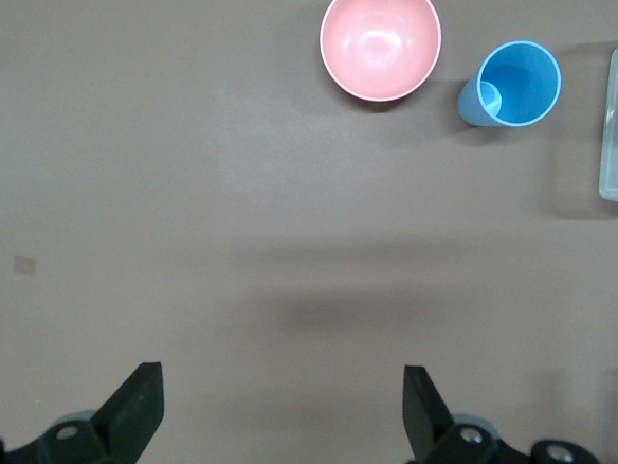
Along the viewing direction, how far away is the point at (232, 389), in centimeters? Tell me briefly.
The z-distance from the camera to the point at (232, 389) is 56.5 centimeters.
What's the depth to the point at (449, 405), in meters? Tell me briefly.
The camera sees the point at (449, 405) at a depth of 0.556 meters.
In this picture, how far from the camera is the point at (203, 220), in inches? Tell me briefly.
From where the picture was taken, the point at (203, 220) is about 21.1 inches away.
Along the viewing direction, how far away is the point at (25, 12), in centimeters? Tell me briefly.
The point at (25, 12) sits 51.3 centimeters from the camera.
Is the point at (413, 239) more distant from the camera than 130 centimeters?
no
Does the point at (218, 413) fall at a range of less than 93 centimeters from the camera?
yes
